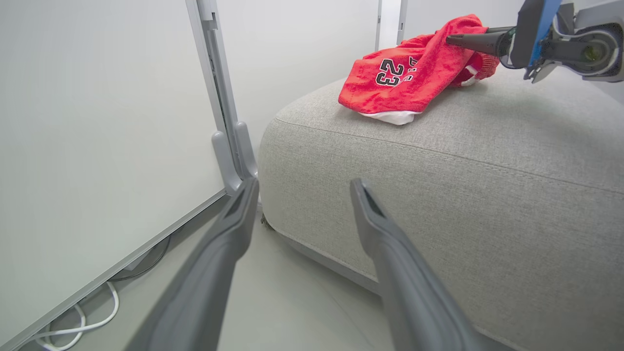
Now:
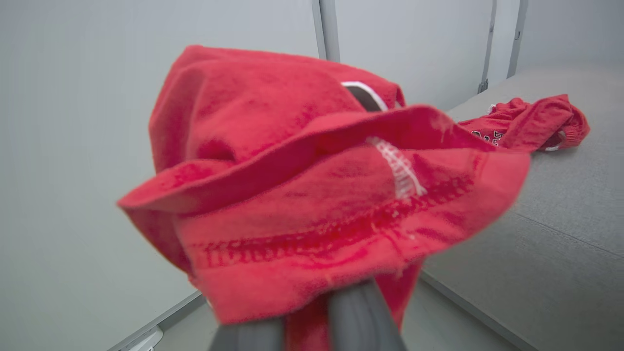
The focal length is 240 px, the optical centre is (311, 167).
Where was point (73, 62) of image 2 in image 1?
out of view
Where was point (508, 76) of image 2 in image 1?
hidden
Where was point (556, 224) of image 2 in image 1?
[503, 159]
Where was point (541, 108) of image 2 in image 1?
[453, 28]
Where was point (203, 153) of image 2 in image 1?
moved
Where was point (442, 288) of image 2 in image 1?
[364, 280]
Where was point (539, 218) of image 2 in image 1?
[480, 155]
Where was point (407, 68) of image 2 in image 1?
[302, 37]
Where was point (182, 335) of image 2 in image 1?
out of view
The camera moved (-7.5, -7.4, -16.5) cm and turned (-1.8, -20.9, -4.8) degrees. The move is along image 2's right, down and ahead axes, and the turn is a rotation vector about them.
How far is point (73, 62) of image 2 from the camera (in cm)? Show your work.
Match in image 1: out of view, so can't triangulate
Estimated depth: about 37.4 cm
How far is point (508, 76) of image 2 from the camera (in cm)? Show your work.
Match in image 1: hidden, so can't triangulate
Estimated depth: about 119.0 cm
